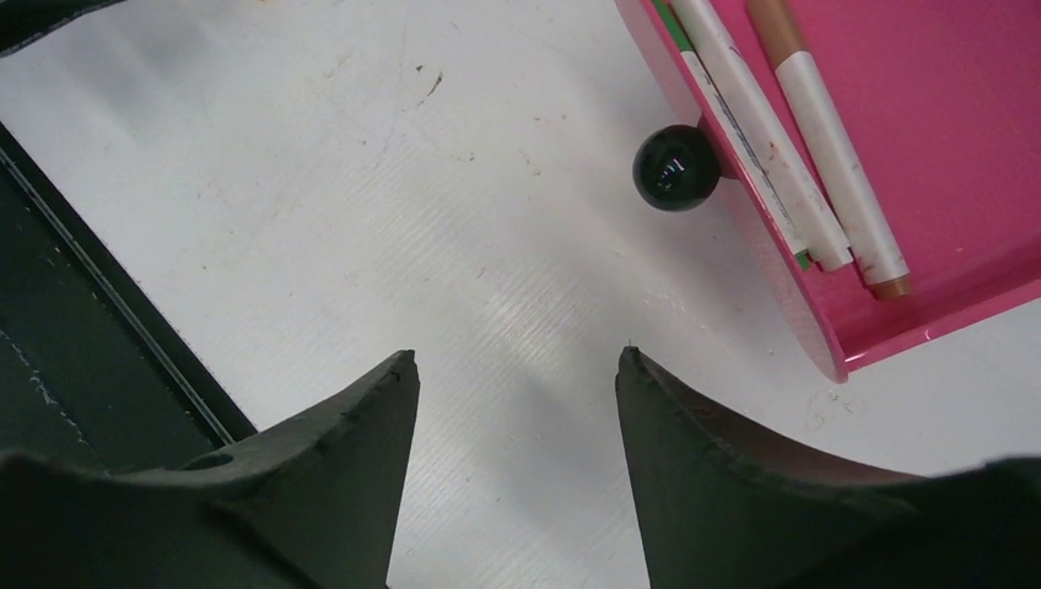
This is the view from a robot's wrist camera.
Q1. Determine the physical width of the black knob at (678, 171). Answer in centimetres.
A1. 2.7cm

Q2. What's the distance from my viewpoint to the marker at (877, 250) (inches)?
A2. 7.1in

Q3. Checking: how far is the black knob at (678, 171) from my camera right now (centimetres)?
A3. 18.0cm

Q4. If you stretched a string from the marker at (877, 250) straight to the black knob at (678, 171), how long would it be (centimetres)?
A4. 7.3cm

